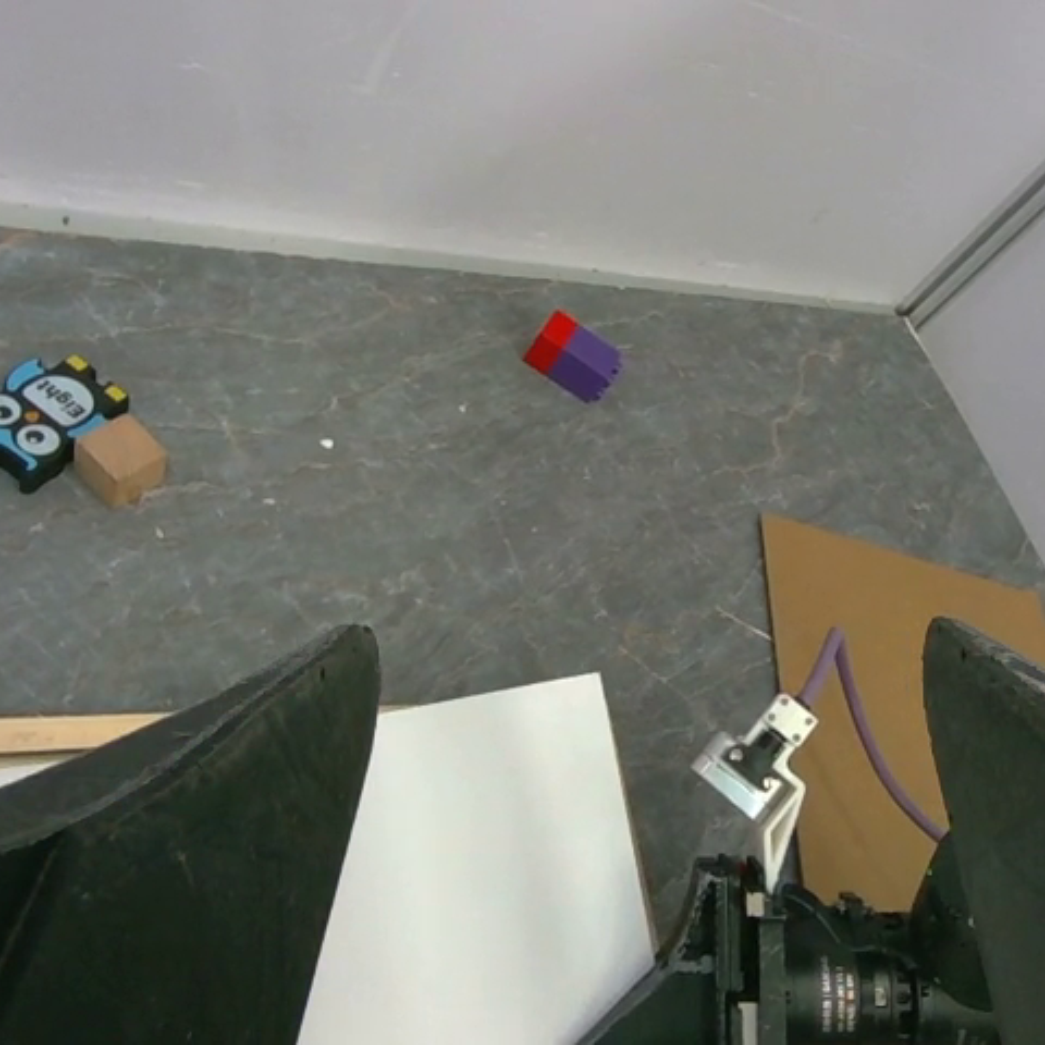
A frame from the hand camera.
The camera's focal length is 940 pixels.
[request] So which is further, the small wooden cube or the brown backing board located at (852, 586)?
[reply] the brown backing board
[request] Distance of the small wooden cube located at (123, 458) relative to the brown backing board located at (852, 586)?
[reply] 49.8 cm
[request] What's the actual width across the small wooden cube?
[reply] 3.9 cm
